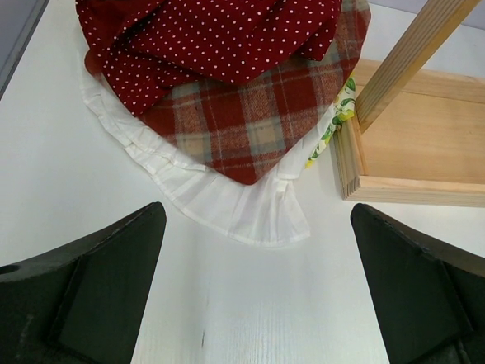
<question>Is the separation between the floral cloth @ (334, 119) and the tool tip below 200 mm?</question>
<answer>no</answer>
